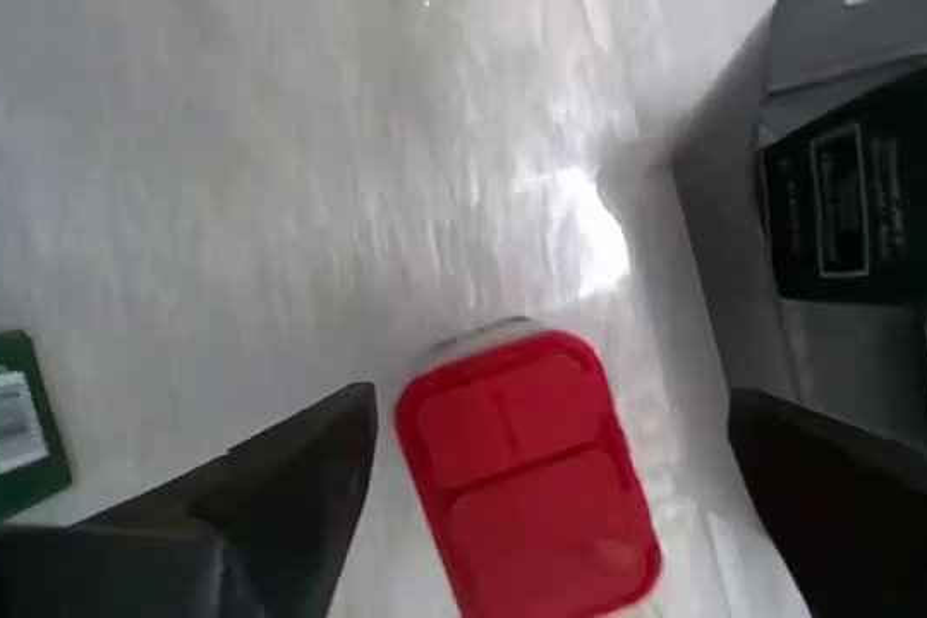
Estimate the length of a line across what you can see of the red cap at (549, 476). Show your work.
Actual span ≈ 4.1 cm
Endpoints: (427, 516), (628, 452)
Apparent span = √((628 - 427)² + (516 - 452)²) = 211 px
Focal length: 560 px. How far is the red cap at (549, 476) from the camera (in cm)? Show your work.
Distance = focal length × actual span / apparent span = 560 × 4.1 / 211 = 10.9 cm
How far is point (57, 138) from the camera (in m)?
0.191
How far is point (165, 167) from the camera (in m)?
0.193
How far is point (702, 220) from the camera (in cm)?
19.4
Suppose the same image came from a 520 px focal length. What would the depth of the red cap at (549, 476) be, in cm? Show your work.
Distance = focal length × actual span / apparent span = 520 × 4.1 / 211 = 10.1 cm
